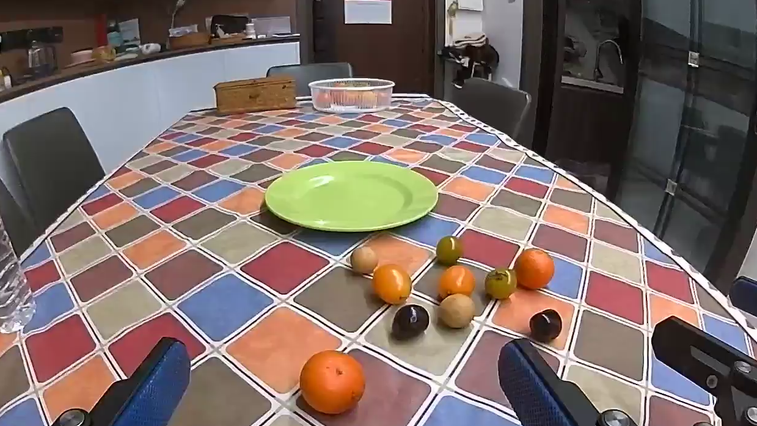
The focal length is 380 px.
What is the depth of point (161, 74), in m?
1.903
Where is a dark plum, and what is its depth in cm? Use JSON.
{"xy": [545, 324], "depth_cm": 25.4}
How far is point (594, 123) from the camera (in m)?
2.021
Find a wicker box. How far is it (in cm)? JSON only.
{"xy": [255, 94], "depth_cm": 108.8}
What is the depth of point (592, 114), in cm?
199.2
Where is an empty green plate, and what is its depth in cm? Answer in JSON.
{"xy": [352, 196], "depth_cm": 50.1}
